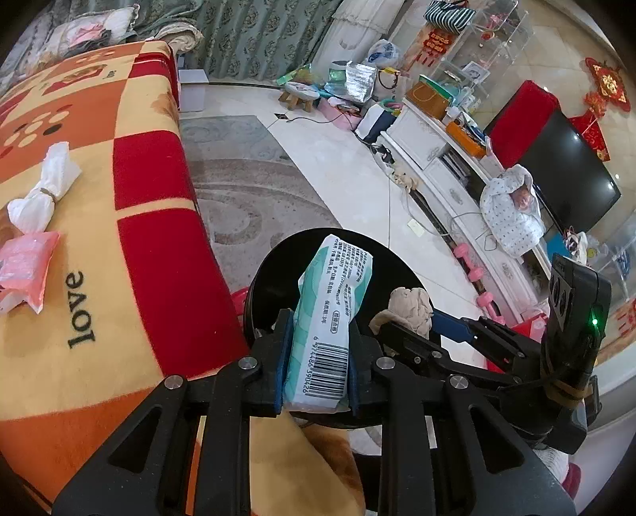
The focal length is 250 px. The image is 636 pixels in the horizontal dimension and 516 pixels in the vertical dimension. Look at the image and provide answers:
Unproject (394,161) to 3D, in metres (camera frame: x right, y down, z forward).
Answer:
(0.535, -0.657, 1.489)

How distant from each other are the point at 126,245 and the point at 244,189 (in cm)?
80.3

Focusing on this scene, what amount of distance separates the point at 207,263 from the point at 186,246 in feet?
0.070

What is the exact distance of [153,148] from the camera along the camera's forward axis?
7.97 inches

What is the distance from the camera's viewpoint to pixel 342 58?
152.6 cm

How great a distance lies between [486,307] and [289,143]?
4.708 feet

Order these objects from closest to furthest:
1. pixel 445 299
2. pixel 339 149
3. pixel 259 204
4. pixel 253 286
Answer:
pixel 253 286, pixel 259 204, pixel 445 299, pixel 339 149

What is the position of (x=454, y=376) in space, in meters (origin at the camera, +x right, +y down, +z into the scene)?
(0.048, 0.040, 0.068)

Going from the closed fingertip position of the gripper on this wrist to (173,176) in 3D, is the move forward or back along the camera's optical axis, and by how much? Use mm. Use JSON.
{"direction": "forward", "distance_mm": 66}

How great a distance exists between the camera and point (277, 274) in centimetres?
22.5

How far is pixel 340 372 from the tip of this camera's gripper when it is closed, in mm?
45

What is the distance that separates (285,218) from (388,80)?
1.446 meters

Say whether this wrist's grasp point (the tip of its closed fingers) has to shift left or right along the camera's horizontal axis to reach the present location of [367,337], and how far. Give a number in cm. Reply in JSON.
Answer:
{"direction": "right", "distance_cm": 2.2}

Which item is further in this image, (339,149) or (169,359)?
(339,149)

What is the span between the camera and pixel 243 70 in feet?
4.963

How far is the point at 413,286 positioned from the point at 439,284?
3.125 feet

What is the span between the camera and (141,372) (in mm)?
108

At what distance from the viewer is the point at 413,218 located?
129.3 cm

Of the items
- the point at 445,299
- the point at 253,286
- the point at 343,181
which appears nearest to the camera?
the point at 253,286

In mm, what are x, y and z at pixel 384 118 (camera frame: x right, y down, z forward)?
(486, -988, 1460)

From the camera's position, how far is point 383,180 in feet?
4.554

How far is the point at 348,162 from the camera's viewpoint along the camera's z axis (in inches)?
52.96

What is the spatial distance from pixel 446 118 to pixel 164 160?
1556 mm

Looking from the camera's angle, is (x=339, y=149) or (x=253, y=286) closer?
(x=253, y=286)

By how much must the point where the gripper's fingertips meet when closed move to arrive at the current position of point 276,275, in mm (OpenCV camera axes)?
(-35, -20, 93)

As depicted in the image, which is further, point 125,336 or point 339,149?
point 339,149

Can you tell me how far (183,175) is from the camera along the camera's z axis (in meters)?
0.208
